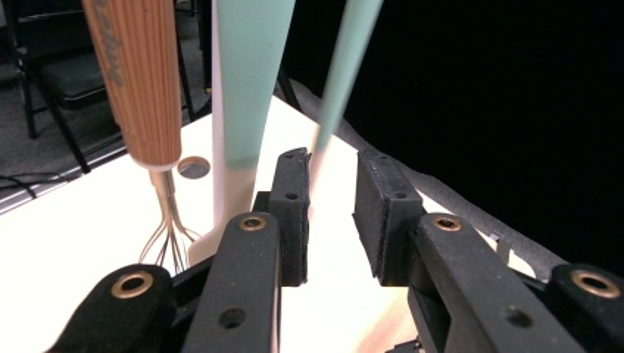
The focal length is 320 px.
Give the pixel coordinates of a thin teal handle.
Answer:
(339, 81)

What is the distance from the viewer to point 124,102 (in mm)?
91

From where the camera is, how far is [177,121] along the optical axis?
4.11 inches

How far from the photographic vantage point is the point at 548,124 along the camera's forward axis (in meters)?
0.775

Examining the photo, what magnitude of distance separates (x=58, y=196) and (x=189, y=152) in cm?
18.1

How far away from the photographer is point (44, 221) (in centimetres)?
39.3

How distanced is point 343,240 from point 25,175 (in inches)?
48.08

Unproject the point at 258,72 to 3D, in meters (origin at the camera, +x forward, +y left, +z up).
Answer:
(0.087, 0.015, 0.028)

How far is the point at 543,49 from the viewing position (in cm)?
71.1

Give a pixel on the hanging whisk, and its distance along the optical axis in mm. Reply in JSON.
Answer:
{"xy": [143, 88], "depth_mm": 89}

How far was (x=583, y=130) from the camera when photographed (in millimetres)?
735

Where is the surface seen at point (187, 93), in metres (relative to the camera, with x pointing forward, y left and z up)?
(1.212, 0.472, 0.318)

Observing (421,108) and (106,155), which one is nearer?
(421,108)

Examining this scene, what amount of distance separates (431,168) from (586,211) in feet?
1.354

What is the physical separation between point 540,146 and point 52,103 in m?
1.299

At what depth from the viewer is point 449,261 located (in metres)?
0.063

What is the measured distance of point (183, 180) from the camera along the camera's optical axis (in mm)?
479

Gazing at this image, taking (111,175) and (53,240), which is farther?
(111,175)

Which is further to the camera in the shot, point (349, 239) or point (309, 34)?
point (309, 34)
